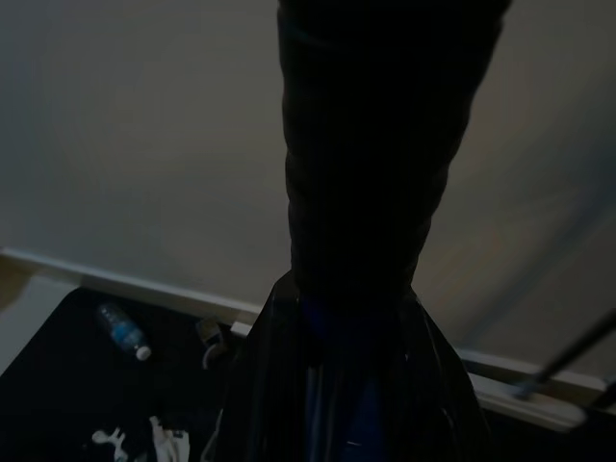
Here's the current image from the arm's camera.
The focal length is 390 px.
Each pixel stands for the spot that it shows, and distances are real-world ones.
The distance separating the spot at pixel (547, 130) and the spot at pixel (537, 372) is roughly 51 cm.
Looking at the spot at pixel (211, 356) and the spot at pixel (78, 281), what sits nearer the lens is the spot at pixel (211, 356).
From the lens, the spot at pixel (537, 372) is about 69 cm away.
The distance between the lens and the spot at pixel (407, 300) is 8 cm.
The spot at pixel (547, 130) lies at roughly 36 cm from the camera.
